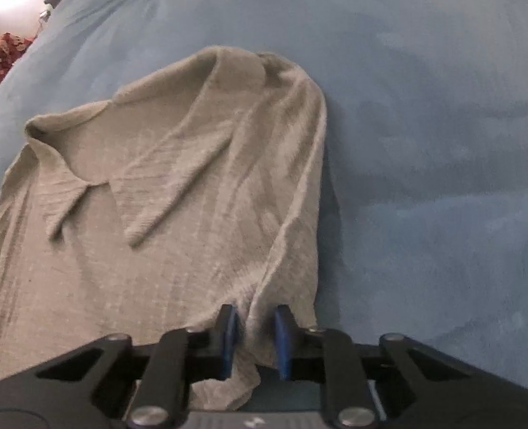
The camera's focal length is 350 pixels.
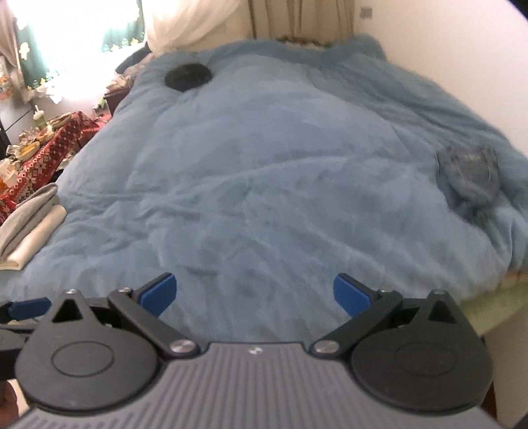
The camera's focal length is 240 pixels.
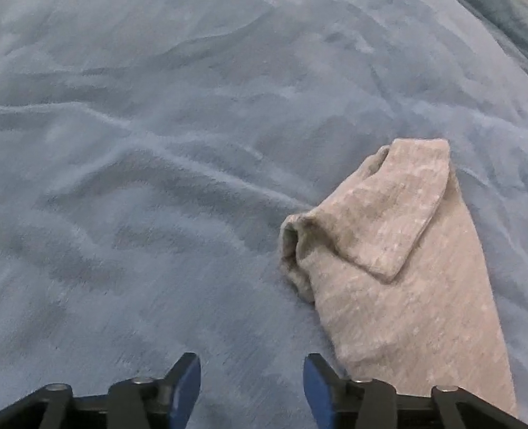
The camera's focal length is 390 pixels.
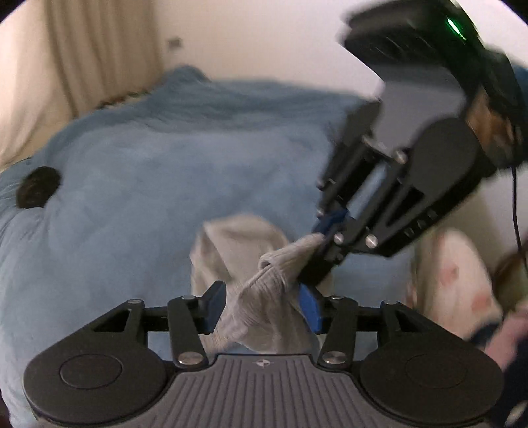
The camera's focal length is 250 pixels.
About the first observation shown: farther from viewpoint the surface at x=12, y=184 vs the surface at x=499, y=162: surface at x=12, y=184
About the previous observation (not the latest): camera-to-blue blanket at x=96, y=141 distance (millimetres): 218
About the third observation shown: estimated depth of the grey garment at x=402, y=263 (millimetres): 185
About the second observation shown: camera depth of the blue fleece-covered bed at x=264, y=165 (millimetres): 449
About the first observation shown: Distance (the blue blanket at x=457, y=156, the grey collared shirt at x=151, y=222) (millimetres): 214
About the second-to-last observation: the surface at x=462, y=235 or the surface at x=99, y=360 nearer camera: surface at x=99, y=360
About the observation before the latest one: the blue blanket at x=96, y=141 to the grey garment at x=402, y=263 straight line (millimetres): 185
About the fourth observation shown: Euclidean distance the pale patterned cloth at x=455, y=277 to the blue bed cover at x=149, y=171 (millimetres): 756
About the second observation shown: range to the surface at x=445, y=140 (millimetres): 522
